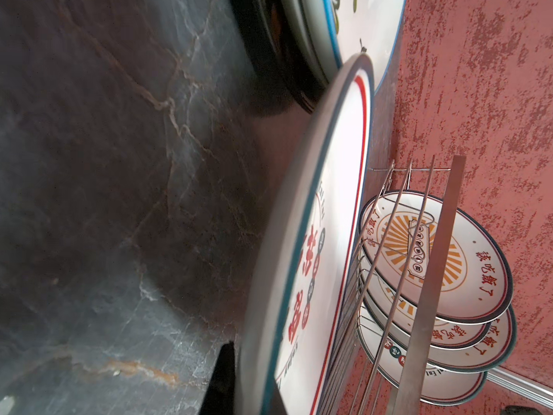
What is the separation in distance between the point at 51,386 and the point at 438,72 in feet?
1.903

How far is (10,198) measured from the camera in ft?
0.205

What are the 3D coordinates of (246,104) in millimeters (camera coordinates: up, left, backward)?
(53, 17, -143)

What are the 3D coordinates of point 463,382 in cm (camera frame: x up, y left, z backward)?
(-25.2, -28.3, -44.3)

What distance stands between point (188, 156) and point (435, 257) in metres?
0.265

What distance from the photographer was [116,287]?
0.313 feet

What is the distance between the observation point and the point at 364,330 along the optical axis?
48.2 centimetres

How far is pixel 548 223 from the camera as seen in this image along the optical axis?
1.716 ft

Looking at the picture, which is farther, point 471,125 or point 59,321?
point 471,125

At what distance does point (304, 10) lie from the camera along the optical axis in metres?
0.105

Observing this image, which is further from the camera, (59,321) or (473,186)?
(473,186)

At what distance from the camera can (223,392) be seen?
0.070m

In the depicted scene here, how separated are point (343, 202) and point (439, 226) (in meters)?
0.165

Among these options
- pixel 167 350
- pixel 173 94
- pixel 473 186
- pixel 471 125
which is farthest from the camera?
pixel 473 186

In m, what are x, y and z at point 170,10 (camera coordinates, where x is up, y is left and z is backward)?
(0.069, 0.040, -0.093)

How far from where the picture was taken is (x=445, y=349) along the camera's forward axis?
345mm

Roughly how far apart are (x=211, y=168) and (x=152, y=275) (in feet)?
0.180

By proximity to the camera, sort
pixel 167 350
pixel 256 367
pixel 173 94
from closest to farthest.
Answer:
pixel 256 367 → pixel 173 94 → pixel 167 350

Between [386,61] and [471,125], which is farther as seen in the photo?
[471,125]

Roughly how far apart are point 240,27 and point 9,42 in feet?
0.313

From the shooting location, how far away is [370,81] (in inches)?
5.62

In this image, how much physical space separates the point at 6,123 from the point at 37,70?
0.62 inches

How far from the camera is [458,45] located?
0.440 meters
